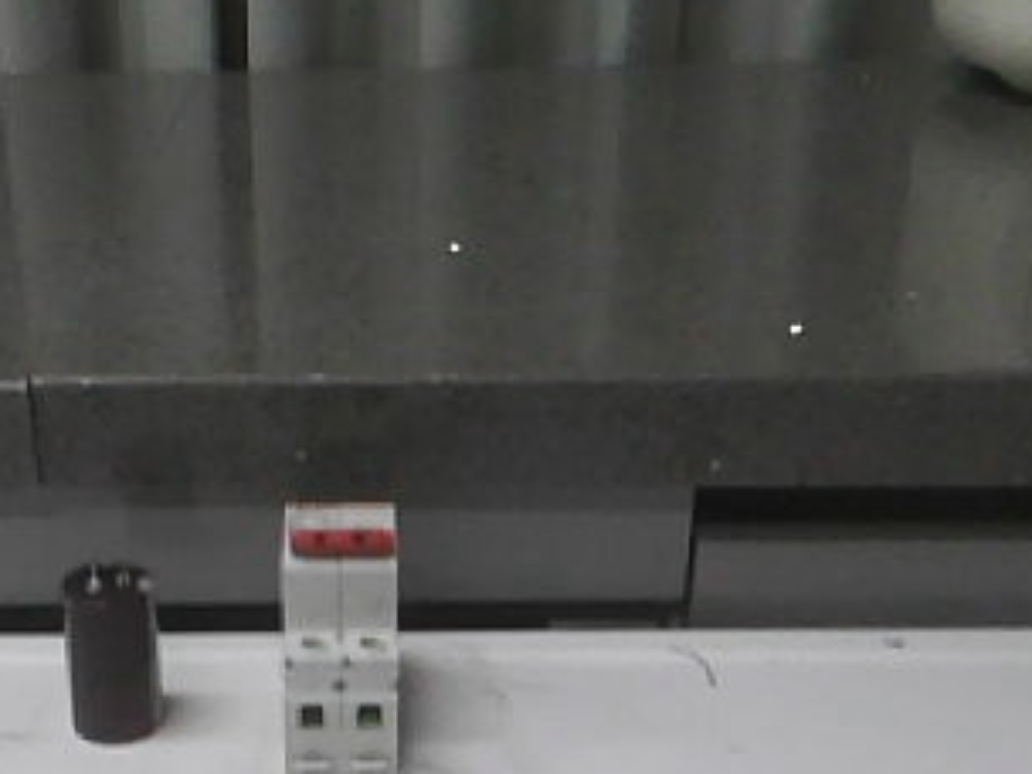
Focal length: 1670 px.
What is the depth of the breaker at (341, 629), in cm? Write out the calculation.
True size ≈ 8.2 cm
Edges: (341, 504), (341, 772)
Size in pixels = 772 − 504 = 268 px
Distance = focal length × true size / size in pixels = 1670 × 8.2 / 268 = 51.1 cm
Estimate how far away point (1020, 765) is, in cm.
51.2
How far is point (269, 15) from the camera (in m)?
1.105
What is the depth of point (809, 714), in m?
0.539
